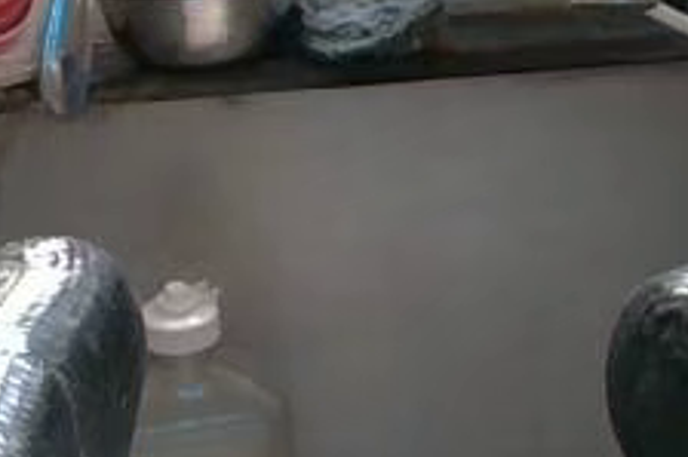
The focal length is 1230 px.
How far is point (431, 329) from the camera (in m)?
0.54
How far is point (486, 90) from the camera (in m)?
0.51
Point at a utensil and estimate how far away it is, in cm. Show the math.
Position in the image: (201, 7)
Edges: (104, 18), (291, 6)
Span in pixels = sqrt((291 - 104)^2 + (18 - 6)^2) = 187 px
Physical span ≈ 7.5 cm
Depth = focal length * physical span / span in pixels = 1230 * 7.5 / 187 = 49.3 cm
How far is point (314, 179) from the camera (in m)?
0.52
